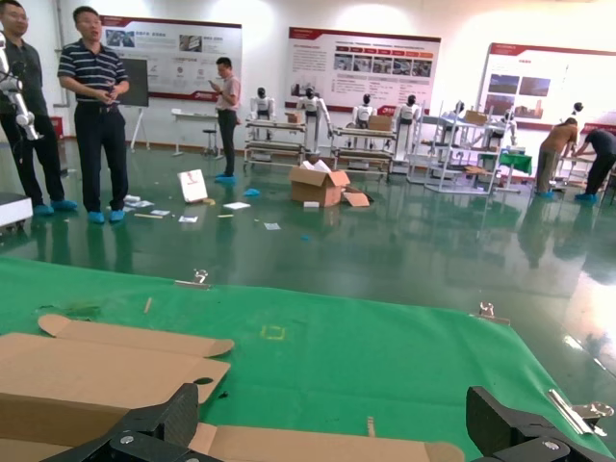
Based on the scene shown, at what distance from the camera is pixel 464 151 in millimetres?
5269

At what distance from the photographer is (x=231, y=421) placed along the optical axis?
445mm

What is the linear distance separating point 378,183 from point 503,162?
172.8 cm

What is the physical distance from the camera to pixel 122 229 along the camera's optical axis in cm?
332.2

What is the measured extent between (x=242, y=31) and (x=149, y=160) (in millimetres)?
2419

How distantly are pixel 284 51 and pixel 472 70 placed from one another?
267.2cm

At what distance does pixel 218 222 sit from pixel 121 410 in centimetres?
343.2

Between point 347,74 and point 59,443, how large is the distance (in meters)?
5.847

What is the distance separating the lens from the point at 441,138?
525.1cm

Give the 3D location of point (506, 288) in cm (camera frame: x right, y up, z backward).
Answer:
(133.0, -37.1, -253.4)

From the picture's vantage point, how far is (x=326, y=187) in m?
4.309

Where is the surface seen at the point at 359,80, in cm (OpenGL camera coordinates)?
(73.1, 226.7, -556.6)

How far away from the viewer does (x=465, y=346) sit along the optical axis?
638 millimetres

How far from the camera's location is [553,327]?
206.7 centimetres

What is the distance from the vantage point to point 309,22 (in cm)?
542.5

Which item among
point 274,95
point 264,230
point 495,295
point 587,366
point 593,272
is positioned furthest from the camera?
point 274,95

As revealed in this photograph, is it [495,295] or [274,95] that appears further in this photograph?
[274,95]

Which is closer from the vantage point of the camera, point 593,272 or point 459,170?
point 593,272

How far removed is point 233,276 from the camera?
2665mm

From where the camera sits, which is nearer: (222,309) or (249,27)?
(222,309)

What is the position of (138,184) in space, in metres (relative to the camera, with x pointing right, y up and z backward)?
(-2.202, 0.630, -4.811)

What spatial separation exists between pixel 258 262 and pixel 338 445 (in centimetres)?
255.3

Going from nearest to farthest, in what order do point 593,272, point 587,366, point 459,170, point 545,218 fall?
point 587,366, point 593,272, point 545,218, point 459,170
